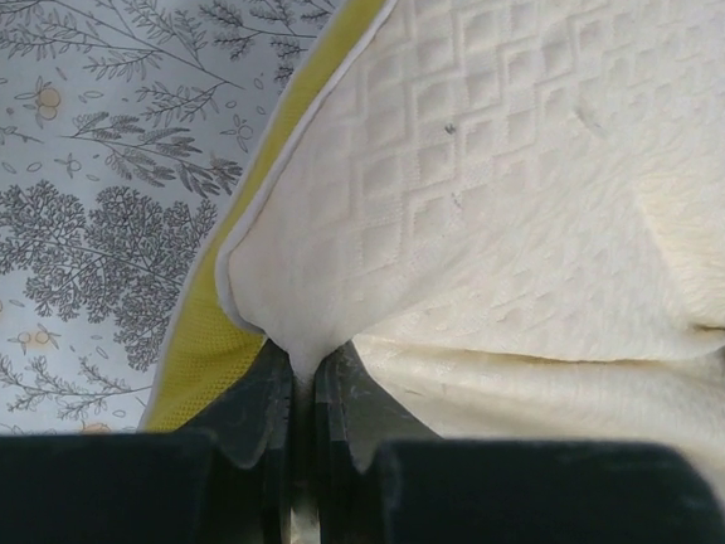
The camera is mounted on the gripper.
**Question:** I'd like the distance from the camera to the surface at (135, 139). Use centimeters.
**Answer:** 29.2 centimeters

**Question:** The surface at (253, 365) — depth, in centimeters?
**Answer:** 10.8 centimeters

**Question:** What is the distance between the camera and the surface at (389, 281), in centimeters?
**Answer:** 13.2 centimeters

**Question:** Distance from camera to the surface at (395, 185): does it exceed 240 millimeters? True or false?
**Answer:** False

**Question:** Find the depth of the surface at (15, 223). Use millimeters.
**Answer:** 273 millimeters

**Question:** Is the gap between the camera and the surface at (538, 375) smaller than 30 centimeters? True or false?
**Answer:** True

